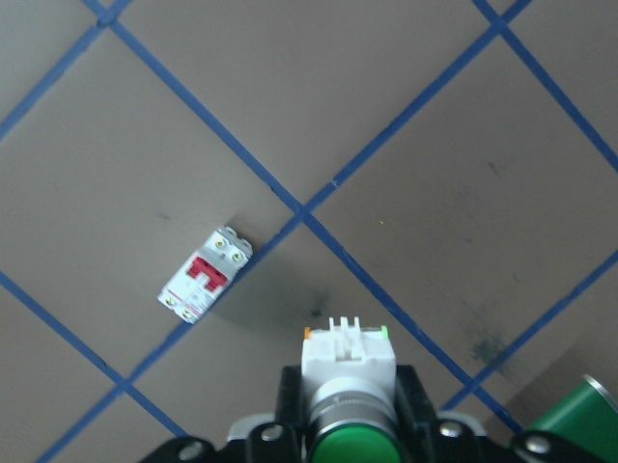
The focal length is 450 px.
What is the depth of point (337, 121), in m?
0.397
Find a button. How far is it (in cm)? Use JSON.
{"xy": [353, 445], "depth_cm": 11.8}
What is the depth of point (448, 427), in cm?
11.5
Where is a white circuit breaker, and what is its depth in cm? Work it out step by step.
Location: (205, 276)
Edges: (174, 312), (239, 235)
Size in the image = √((239 − 174)² + (312 − 235)²) = 101 px
Actual size ≈ 8.5 cm
Depth = focal length × actual size ÷ size in the image = 450 × 8.5 ÷ 101 = 37.9 cm
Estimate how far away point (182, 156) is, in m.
0.397
